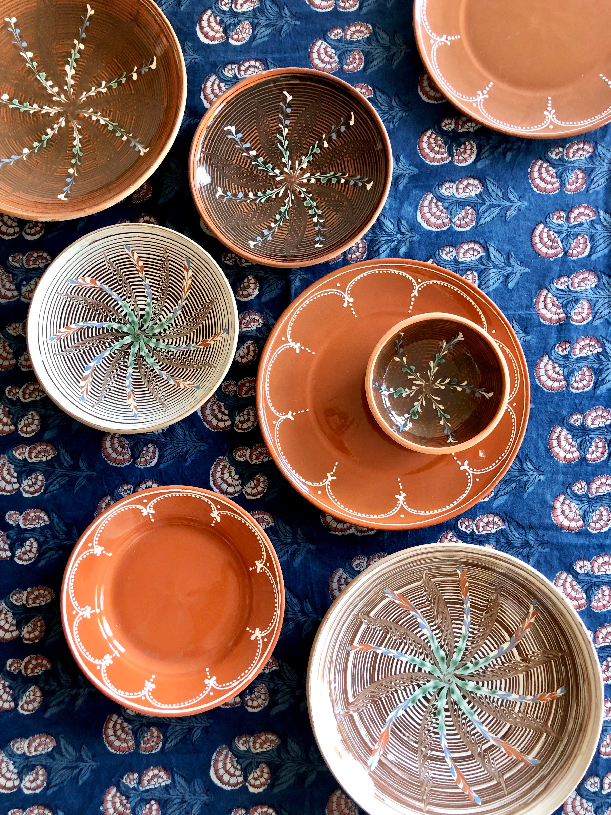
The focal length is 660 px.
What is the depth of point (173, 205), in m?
0.646
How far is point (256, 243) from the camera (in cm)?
62.5
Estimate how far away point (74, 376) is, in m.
0.608
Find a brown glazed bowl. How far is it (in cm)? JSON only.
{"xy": [290, 167], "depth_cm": 63.9}
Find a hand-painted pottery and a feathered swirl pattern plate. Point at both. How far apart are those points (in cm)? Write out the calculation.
Hand-painted pottery: pixel (342, 413), depth ≈ 60.3 cm
Feathered swirl pattern plate: pixel (132, 328), depth ≈ 62.7 cm
Difference in the image plane ≈ 21.5 cm
Depth difference = 62.7 - 60.3 = 2.4 cm
Straight-line distance = √(difference in the image plane² + depth difference²) = √(21.5² + 2.4²) = 21.6 cm
